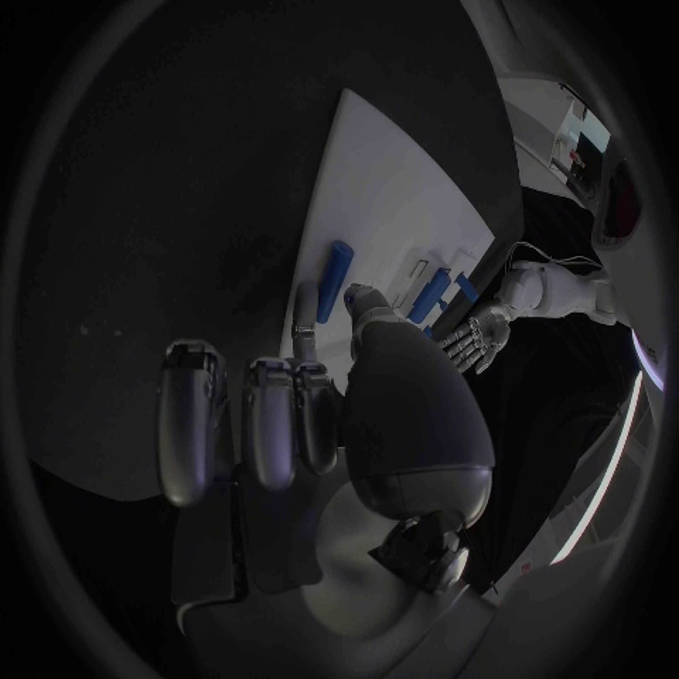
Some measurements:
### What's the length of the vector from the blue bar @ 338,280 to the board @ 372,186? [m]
~0.051m

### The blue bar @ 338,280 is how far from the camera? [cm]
Approximately 11.6cm.

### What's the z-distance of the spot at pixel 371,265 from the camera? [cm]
Looks like 14.5cm.

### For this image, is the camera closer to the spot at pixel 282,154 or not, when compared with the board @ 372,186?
yep

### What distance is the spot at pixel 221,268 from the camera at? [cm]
About 8.9cm from the camera.

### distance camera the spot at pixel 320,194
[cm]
That's 8.6cm.

